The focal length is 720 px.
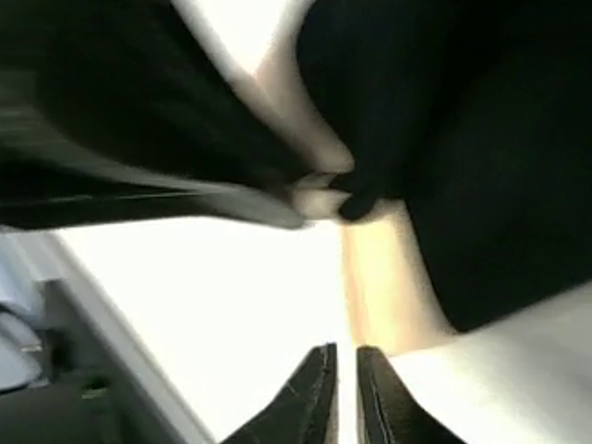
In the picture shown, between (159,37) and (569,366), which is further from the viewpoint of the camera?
(569,366)

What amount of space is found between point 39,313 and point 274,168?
0.31 metres

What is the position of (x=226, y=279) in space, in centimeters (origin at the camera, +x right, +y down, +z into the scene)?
(-2.6, 2.2, 27.5)

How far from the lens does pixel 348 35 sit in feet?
0.57

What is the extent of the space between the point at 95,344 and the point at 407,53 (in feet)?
0.89

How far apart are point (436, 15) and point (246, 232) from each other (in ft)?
0.41

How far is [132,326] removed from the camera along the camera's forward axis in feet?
1.17

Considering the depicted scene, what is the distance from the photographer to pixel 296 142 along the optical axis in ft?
0.57

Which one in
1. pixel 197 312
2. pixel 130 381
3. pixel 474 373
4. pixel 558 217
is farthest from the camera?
pixel 130 381

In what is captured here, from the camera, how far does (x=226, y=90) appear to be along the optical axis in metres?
0.15

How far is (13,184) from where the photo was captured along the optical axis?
148 millimetres

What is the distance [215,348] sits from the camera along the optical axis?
0.29 metres

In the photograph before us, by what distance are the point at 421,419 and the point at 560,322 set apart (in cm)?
6.7

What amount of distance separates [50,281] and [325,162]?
0.939 feet

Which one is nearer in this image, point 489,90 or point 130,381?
point 489,90

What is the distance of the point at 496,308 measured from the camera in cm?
16.4

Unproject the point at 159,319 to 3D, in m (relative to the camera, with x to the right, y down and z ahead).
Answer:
(-0.062, 0.044, 0.330)

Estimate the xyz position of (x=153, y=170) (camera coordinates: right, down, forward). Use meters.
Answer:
(-0.025, -0.009, 0.129)

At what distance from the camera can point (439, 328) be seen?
0.18m

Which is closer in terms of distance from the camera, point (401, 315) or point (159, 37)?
point (159, 37)

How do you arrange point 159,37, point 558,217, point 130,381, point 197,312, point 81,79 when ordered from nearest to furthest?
point 81,79 → point 159,37 → point 558,217 → point 197,312 → point 130,381

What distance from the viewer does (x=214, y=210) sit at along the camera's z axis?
179 millimetres

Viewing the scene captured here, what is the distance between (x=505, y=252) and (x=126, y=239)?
0.23 m
